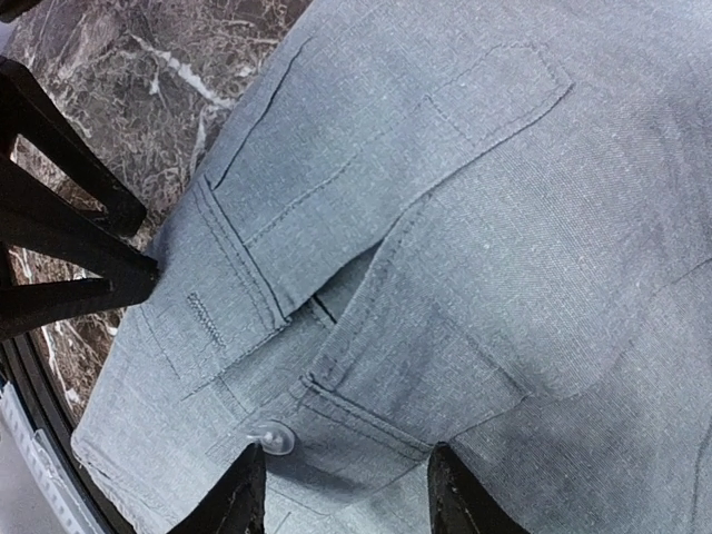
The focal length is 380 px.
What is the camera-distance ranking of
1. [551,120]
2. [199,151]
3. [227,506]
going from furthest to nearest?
1. [199,151]
2. [551,120]
3. [227,506]

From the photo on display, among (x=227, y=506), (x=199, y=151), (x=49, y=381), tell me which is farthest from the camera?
(x=49, y=381)

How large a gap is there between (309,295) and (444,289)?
0.120 feet

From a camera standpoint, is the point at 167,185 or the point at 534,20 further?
the point at 167,185

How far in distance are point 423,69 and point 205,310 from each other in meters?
0.100

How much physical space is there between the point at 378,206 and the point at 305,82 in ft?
0.153

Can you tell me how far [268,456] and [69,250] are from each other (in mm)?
87

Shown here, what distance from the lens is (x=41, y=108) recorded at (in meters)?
0.087

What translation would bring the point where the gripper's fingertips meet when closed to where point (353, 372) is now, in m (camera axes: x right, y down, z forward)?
(0.002, -0.024, 0.007)

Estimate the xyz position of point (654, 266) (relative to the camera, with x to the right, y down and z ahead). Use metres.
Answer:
(0.081, 0.000, 0.078)

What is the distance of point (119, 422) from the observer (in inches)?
5.78

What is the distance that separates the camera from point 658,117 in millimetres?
73

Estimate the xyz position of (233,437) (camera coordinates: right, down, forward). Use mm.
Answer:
(-41, 61, 124)

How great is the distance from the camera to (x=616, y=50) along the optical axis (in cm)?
7.7

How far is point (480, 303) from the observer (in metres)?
0.094

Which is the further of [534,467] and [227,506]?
[534,467]

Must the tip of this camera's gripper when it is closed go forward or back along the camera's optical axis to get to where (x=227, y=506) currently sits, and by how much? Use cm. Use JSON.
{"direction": "back", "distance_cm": 3.1}

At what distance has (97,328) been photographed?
158 mm

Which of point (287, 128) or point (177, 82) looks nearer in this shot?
point (287, 128)

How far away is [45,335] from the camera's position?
180 mm

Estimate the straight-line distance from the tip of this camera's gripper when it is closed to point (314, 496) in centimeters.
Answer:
3.4

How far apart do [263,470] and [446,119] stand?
4.15 inches

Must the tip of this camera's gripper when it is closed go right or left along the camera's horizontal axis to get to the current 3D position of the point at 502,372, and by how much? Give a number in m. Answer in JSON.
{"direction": "right", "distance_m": 0.042}

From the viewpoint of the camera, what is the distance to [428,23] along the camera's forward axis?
9.5cm

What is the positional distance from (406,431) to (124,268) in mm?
95

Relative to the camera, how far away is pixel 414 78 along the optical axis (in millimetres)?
98

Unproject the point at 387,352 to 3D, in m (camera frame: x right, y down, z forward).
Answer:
(0.011, 0.022, 0.099)
